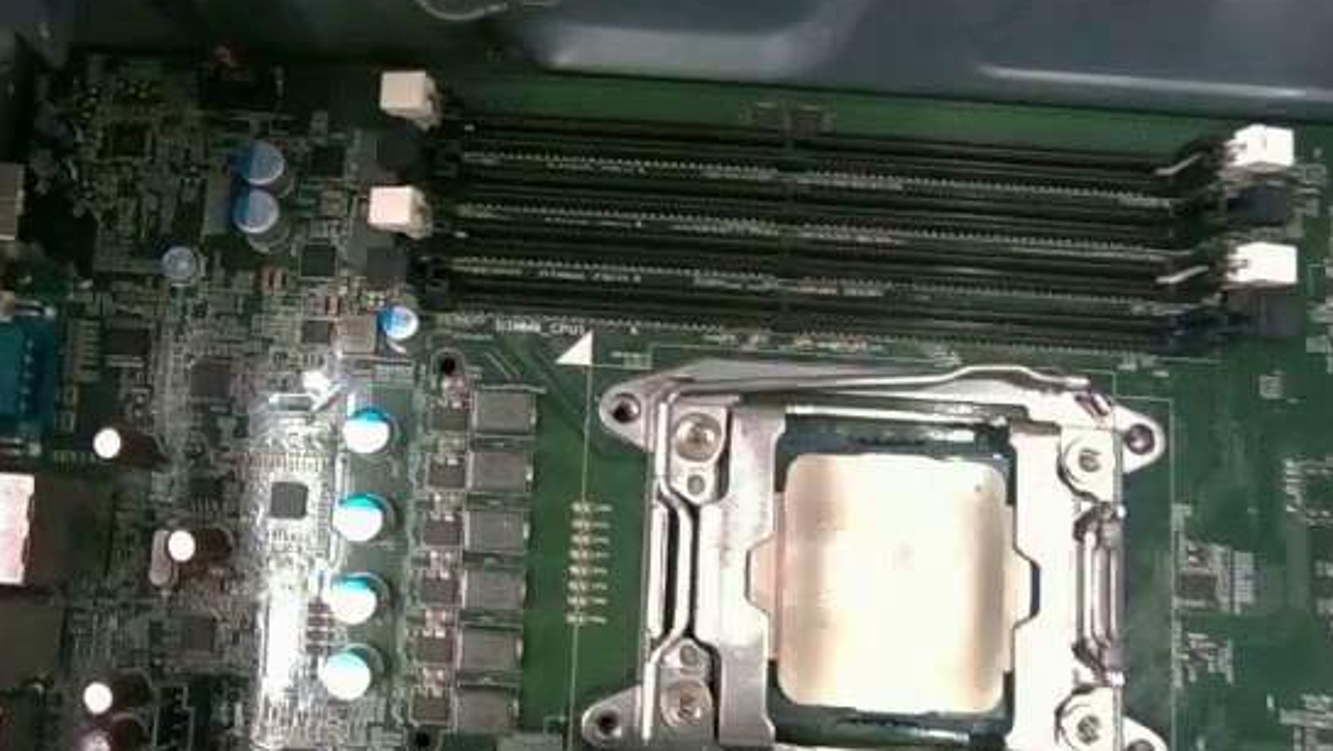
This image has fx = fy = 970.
In reality, the cpu is forty-seven millimetres wide.
The estimated depth of the motherboard from the camera is one hundred seventy-nine millimetres.
Seen from the camera, the cpu lies at a depth of one hundred sixty-seven millimetres.
